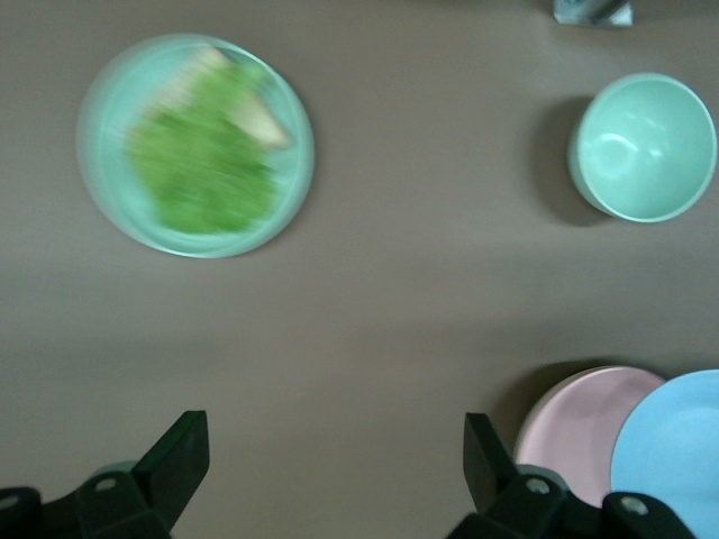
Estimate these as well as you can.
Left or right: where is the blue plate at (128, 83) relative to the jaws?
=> left
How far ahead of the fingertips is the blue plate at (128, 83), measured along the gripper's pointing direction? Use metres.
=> 0.247
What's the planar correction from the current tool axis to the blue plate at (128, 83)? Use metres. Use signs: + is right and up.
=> (-0.203, 0.215)
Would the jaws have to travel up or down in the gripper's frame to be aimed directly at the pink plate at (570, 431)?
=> down
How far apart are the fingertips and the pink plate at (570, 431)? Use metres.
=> 0.363
